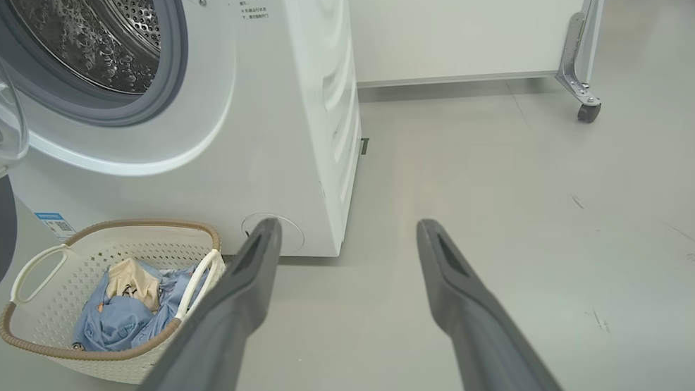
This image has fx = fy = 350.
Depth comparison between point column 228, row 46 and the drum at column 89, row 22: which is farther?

That would be the drum at column 89, row 22.

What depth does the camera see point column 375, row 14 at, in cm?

92.2 cm, roughly.

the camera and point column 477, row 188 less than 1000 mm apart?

Yes.

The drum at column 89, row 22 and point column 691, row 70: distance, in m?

Around 1.536 m.

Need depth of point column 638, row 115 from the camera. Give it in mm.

863 mm or so.

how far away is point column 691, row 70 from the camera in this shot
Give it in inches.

Looks like 40.6 in.

